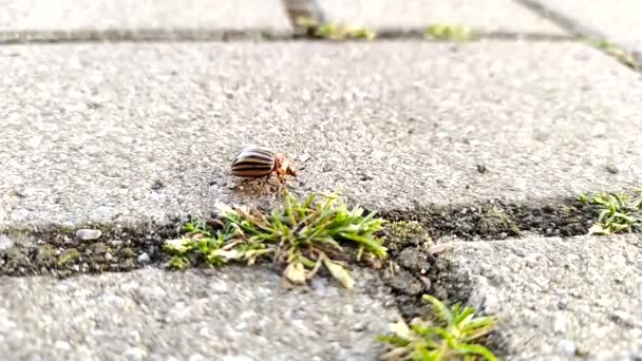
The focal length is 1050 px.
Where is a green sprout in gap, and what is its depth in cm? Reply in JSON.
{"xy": [285, 239], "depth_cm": 16.6}
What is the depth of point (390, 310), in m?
0.157
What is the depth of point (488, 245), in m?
0.169
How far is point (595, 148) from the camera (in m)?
0.201
